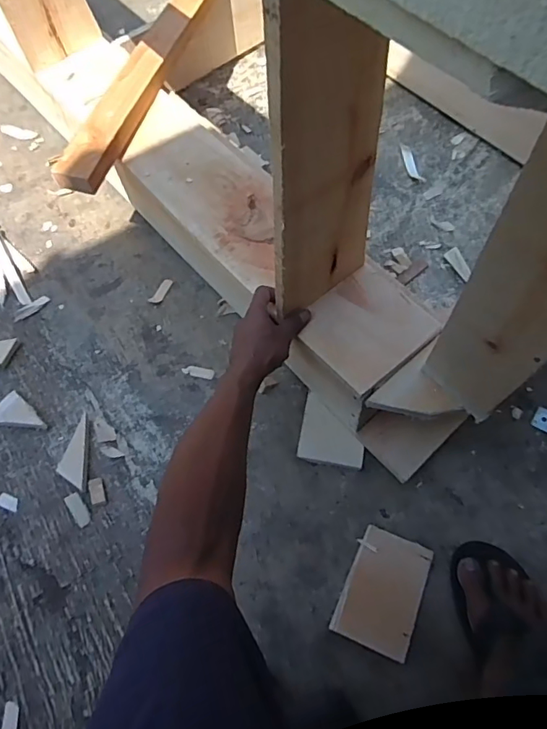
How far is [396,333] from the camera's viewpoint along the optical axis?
627mm

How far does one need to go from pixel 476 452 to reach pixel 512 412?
0.097 m

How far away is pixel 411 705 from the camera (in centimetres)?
60.4

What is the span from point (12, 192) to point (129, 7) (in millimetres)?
610

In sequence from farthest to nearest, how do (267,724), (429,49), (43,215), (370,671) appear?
1. (43,215)
2. (370,671)
3. (267,724)
4. (429,49)

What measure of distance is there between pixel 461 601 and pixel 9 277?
3.025 ft

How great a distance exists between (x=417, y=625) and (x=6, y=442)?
670 mm

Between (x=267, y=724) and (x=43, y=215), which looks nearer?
(x=267, y=724)

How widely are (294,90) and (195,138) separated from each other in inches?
19.64

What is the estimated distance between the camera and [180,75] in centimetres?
107.7

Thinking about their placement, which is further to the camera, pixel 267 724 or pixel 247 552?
pixel 247 552

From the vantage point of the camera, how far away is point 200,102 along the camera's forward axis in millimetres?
1087

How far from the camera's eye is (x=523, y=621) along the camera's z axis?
2.003ft

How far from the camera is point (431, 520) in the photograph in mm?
704

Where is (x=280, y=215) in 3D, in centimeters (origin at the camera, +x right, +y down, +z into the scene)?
(0.7, -13.8, 44.4)

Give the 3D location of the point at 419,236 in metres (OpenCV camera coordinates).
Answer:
(0.280, -0.244, 0.912)

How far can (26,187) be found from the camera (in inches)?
38.91

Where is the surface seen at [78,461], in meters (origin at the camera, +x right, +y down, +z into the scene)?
(-0.302, 0.151, 0.740)

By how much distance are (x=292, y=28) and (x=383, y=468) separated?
1.949 ft

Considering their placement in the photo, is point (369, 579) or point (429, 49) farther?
point (369, 579)

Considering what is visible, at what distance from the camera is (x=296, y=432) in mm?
757

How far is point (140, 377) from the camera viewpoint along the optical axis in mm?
812

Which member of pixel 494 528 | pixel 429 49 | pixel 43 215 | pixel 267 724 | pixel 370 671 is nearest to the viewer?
pixel 429 49
